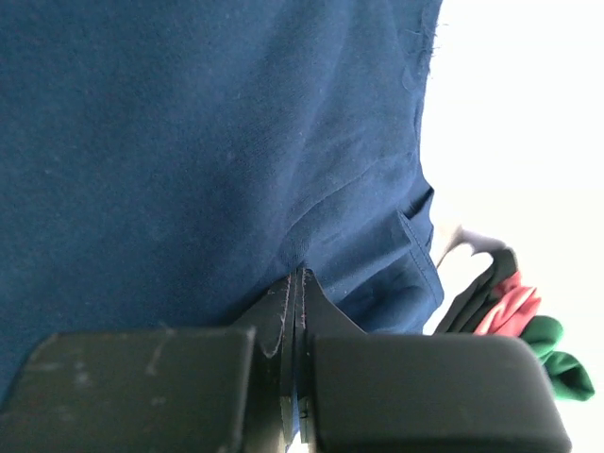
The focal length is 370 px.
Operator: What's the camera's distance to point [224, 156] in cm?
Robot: The camera is 10.5 cm from point [224, 156].
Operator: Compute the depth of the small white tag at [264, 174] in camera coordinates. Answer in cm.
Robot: This photo doesn't show any small white tag.
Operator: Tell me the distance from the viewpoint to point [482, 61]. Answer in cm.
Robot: I'd say 20.7 cm.
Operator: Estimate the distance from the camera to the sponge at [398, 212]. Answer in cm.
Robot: I can't answer that: there isn't a sponge in the photo.
